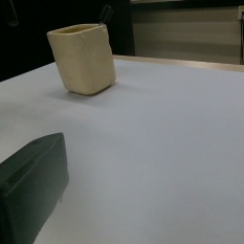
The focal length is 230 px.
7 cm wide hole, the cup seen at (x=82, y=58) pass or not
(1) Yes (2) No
(2) No
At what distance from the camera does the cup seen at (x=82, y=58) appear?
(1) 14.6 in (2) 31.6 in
(1) 14.6 in
